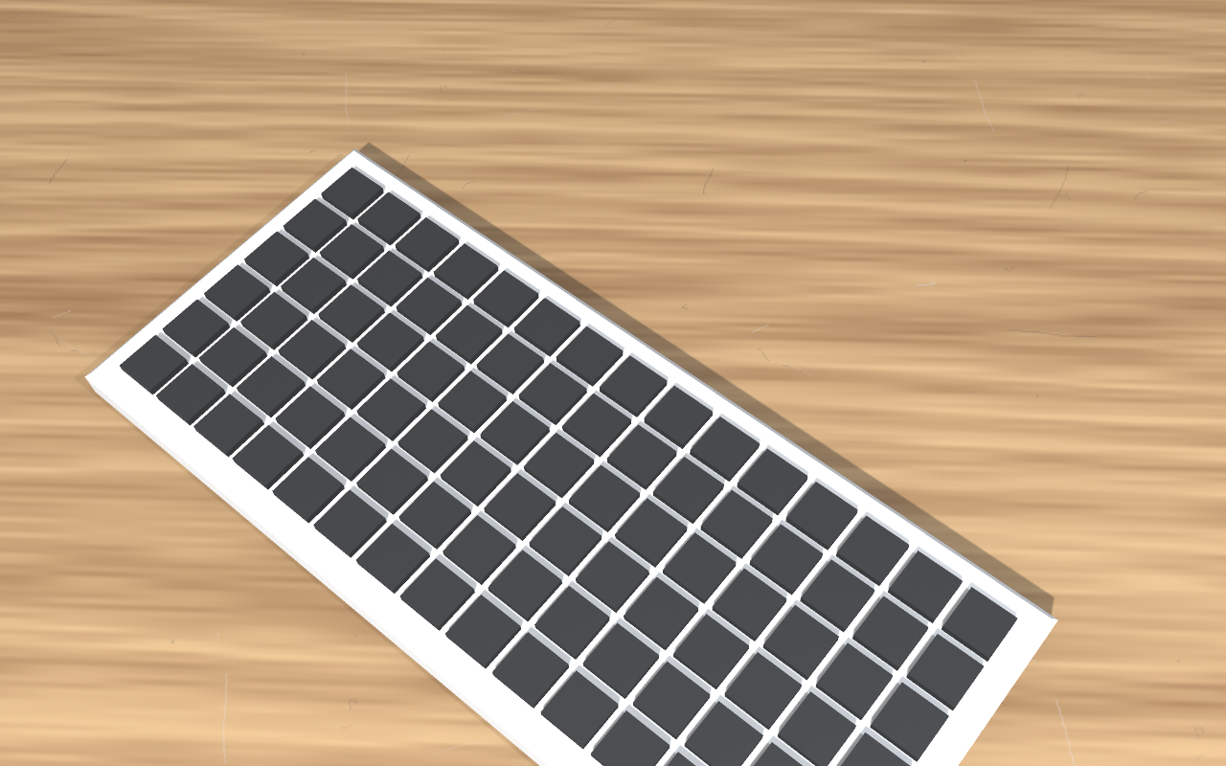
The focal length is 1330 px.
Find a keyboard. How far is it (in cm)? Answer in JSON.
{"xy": [559, 504], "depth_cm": 42.3}
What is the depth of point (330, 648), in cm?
41.5
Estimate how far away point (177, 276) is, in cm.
49.2
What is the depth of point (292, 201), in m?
0.492
